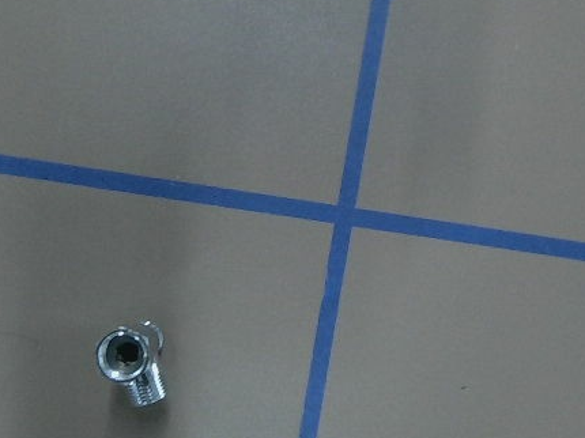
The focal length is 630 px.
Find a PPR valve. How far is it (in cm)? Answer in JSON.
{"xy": [129, 351], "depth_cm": 29.9}
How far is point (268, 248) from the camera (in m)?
0.343
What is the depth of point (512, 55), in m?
0.342
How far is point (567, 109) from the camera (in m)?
0.344
